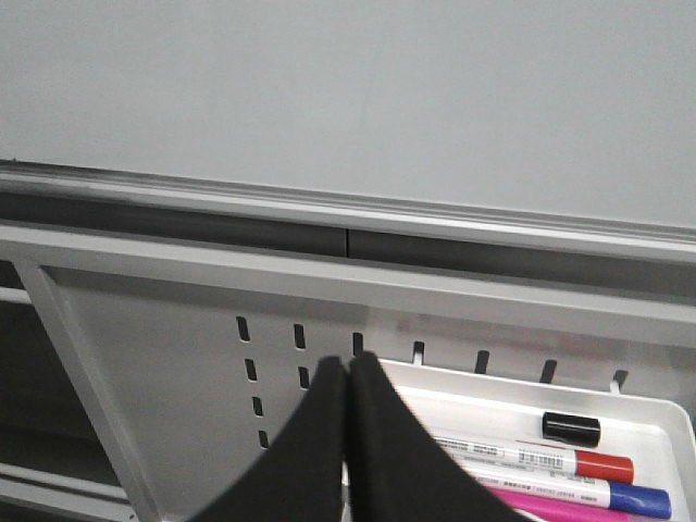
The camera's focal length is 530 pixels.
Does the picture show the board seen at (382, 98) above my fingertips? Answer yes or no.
Yes
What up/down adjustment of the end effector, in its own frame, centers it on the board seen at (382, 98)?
Up by 2.0 inches
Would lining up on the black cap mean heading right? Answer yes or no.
Yes
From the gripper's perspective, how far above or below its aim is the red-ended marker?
Down by 5.9 inches
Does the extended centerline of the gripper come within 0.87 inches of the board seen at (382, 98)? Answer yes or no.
No
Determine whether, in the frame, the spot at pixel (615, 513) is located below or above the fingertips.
Below
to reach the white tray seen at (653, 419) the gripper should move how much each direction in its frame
Right by 7.2 inches, down by 5.4 inches and forward by 6.5 inches
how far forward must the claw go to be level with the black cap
6.5 inches
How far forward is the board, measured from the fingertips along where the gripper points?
5.9 inches
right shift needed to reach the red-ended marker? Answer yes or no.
Yes
